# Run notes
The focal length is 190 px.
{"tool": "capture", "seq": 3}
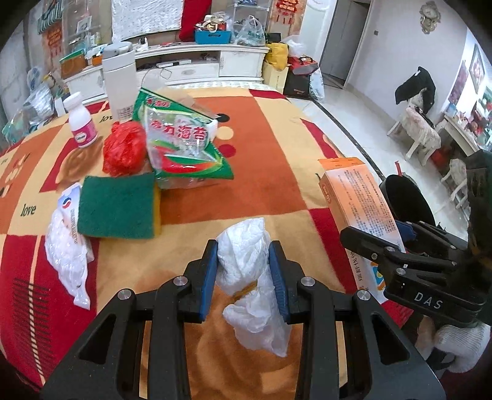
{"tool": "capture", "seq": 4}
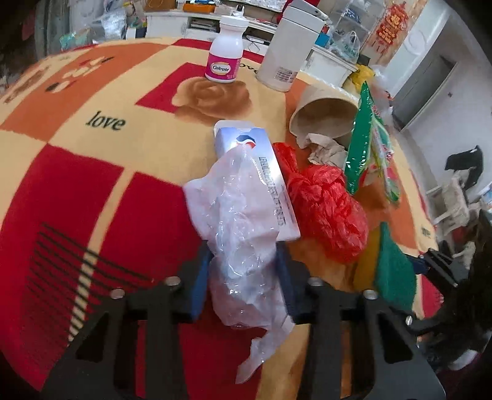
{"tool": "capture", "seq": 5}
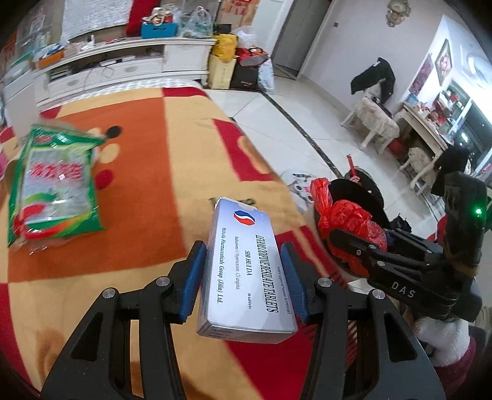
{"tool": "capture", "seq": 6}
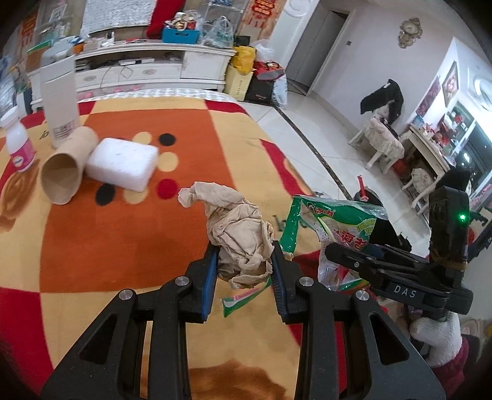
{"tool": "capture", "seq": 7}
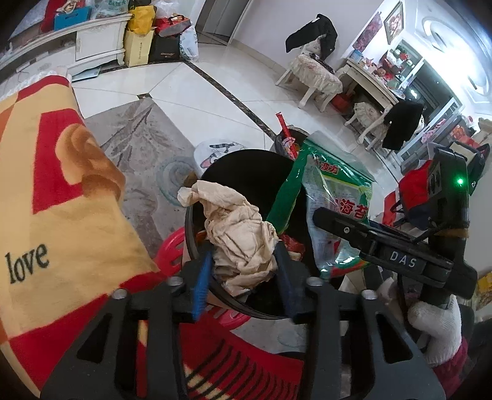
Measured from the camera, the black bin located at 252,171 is 26 centimetres away.
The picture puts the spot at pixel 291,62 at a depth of 156 centimetres.
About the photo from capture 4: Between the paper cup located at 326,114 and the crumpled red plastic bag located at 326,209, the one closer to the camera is the crumpled red plastic bag.
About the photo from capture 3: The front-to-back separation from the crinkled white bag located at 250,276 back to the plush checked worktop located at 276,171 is 16 centimetres.
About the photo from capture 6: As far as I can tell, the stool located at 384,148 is 153 centimetres from the camera.
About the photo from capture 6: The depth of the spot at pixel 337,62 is 226 centimetres.
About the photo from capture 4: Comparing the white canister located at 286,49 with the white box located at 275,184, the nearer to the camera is the white box.
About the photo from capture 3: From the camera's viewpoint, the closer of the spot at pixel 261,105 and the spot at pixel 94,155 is the spot at pixel 94,155.
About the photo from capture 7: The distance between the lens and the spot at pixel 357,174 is 16 centimetres.
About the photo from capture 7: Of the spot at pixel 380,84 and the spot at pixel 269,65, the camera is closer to the spot at pixel 380,84.
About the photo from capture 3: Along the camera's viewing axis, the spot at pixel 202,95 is 40 centimetres out.
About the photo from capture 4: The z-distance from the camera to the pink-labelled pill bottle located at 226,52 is 20 centimetres.
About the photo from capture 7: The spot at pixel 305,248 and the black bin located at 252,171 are 15 centimetres apart.
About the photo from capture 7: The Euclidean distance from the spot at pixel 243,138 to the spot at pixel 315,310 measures 107 centimetres.
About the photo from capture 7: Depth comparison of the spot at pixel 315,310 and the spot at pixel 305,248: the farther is the spot at pixel 305,248.
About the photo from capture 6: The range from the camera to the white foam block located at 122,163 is 18 centimetres.
